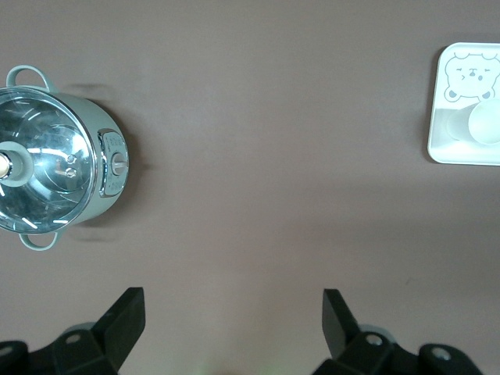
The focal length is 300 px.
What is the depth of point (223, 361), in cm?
68.0
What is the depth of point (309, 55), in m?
0.575
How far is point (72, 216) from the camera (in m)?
0.507
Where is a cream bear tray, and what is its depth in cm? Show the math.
Location: (464, 136)
Opposite edges: (464, 43), (464, 163)
Apparent span = 163 - 43 = 120 px
Physical span ≈ 22.2 cm
Distance = focal length * physical span / apparent span = 300 * 22.2 / 120 = 55.5 cm
